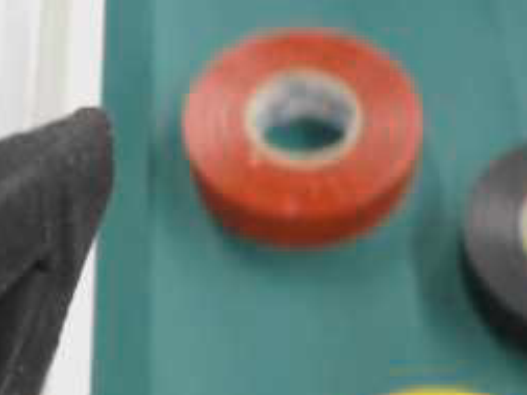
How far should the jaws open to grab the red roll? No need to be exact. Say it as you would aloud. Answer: three inches
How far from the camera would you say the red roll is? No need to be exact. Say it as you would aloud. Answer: sixteen inches
